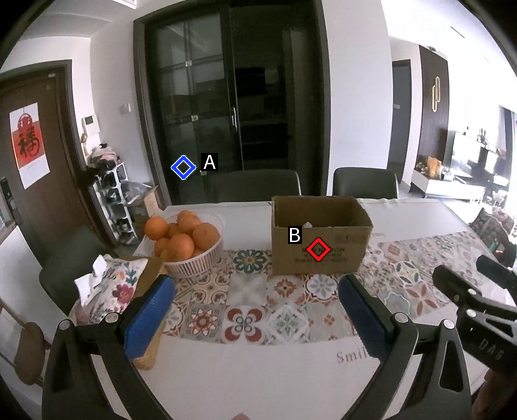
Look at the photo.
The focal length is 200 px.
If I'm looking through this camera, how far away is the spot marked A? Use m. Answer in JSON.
{"answer_m": 1.723}
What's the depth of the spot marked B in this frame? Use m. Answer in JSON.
{"answer_m": 0.434}
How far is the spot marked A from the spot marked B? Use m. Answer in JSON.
{"answer_m": 1.626}
